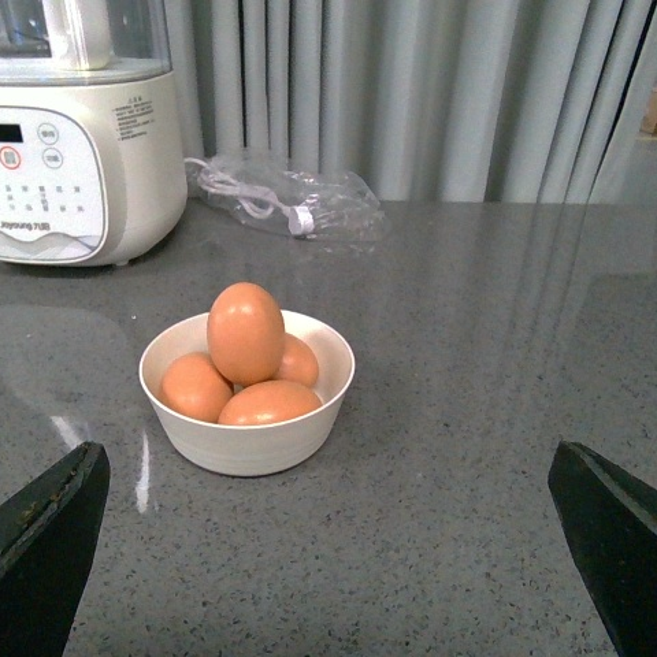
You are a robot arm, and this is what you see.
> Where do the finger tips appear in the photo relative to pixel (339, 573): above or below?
above
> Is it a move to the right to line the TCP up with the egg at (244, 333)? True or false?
false
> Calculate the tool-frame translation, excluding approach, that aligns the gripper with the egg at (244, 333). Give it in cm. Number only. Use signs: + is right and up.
-2, -7
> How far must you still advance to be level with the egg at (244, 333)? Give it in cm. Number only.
17
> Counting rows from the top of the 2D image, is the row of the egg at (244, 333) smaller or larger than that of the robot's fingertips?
smaller
